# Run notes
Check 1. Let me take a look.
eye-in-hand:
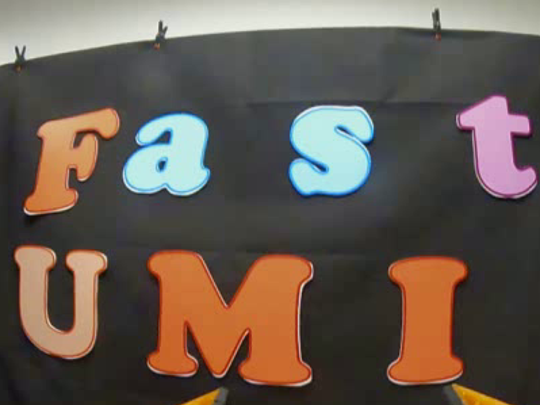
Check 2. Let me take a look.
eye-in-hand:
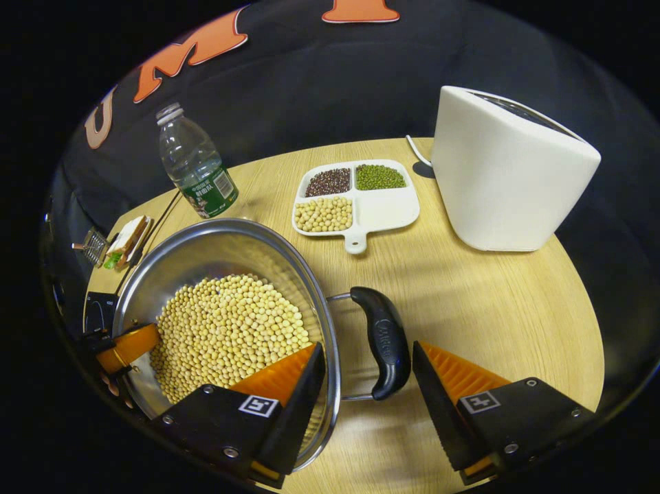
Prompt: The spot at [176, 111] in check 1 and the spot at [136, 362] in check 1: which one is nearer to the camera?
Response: The spot at [136, 362] in check 1

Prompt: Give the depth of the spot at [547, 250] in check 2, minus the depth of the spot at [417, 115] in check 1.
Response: -694 millimeters

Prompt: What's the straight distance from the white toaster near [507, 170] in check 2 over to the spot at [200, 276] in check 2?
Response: 315 millimeters

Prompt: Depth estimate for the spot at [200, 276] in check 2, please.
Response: 229 millimeters

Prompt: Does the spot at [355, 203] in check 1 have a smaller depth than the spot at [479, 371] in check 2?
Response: Nope

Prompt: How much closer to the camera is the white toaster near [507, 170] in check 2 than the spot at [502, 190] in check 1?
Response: 679 millimeters

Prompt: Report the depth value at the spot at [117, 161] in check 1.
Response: 965 millimeters

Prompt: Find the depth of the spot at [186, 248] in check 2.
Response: 207 millimeters

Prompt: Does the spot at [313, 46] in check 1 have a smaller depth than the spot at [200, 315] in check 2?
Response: Nope

